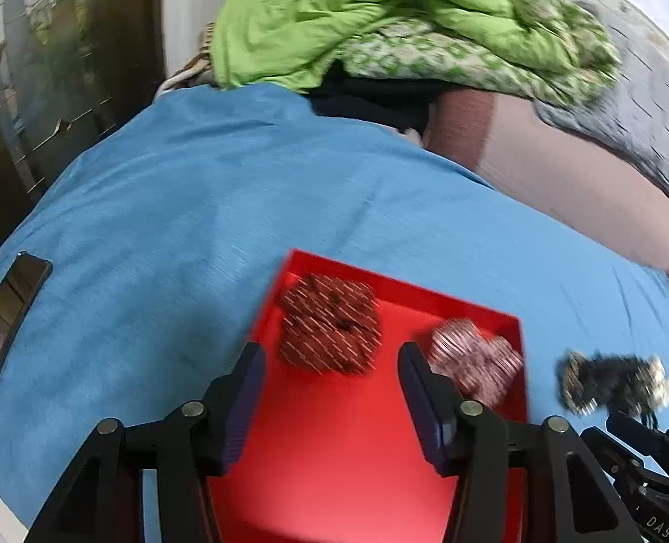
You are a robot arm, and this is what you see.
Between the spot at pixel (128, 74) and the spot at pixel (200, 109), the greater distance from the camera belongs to the spot at pixel (128, 74).
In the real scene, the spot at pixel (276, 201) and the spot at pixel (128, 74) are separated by 80.0 cm, point to point.
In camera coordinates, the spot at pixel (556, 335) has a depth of 29.7 cm.
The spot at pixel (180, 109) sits 45.1 cm from the camera.
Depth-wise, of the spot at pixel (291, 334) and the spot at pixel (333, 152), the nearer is the spot at pixel (291, 334).
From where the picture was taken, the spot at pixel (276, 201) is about 35.1 cm away.
